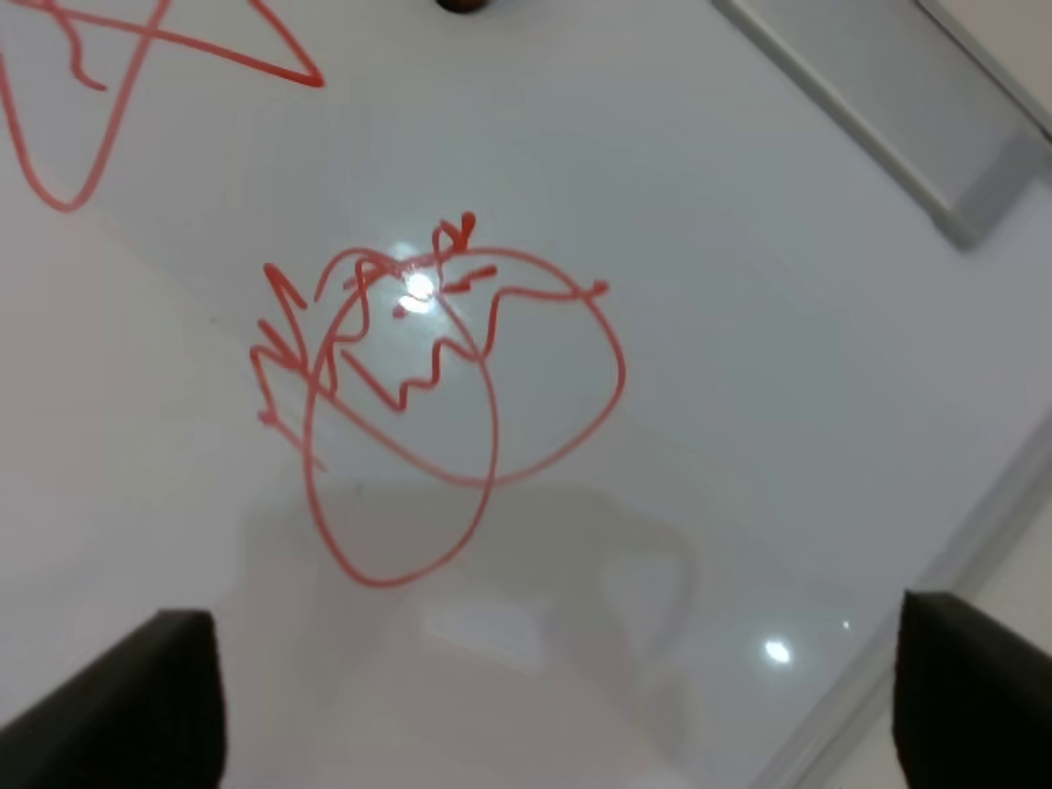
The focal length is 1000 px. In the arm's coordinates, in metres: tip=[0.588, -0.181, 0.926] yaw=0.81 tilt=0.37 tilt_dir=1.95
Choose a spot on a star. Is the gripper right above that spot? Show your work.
Star: pixel (99, 84)
Where the gripper would land: (420, 456)
Gap right in the image ≈ -0.089 m
Gap up in the image ≈ 0.105 m
Image right, in the arm's axes = (cos(yaw), sin(yaw)) = (cos(0.81), sin(0.81)) = (0.689, 0.724)
Image up, in the arm's axes = (-sin(yaw), cos(yaw)) = (-0.724, 0.689)
Move = gap right × image right + gap up × image up = -0.089 × (0.689, 0.724) + 0.105 × (-0.724, 0.689) = (-0.137, 0.008) m
Target = tip + move = (0.588, -0.181) + (-0.137, 0.008) = (0.451, -0.173) m
Distance to move = √((-0.137)² + 0.008²) = 0.137 m
Lined up (within 0.02 m)? 0.137 ≥ 0.02, so no
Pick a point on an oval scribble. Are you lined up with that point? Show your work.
Oval scribble: pixel (436, 396)
Where the gripper would land: (420, 456)
Gap right in the image ≈ 0.004 m
Gap up in the image ≈ 0.018 m
Image right, in the arm's axes = (cos(yaw), sin(yaw)) = (cos(0.81), sin(0.81)) = (0.689, 0.724)
Image up, in the arm's axes = (-sin(yaw), cos(yaw)) = (-0.724, 0.689)
Move = gap right × image right + gap up × image up = 0.004 × (0.689, 0.724) + 0.018 × (-0.724, 0.689) = (-0.010, 0.015) m
Target = tip + move = (0.588, -0.181) + (-0.010, 0.015) = (0.578, -0.166) m
Distance to move = √((-0.010)² + 0.015²) = 0.018 m
Lined up (within 0.02 m)? 0.018 < 0.02, so yes
